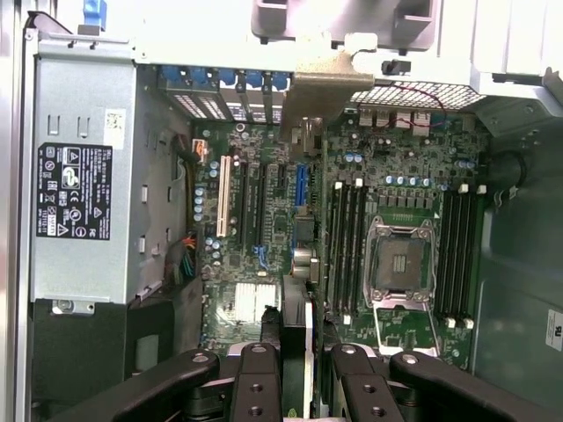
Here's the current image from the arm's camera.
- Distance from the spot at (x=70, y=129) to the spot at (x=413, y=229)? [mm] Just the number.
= 333
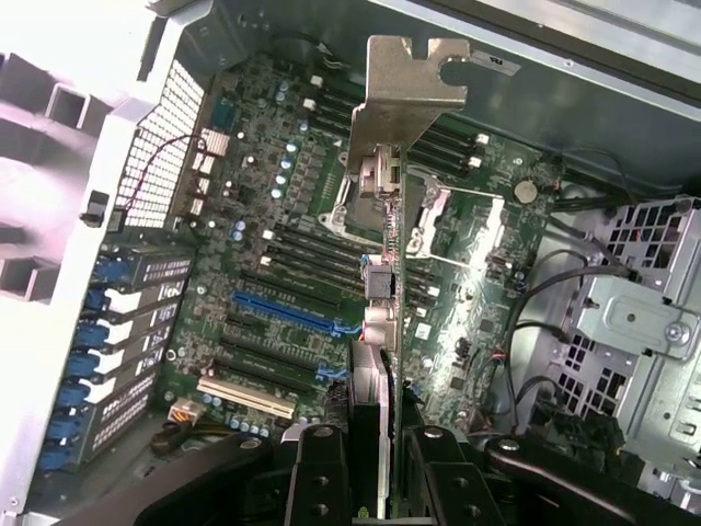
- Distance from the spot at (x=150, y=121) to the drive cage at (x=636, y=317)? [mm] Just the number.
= 345
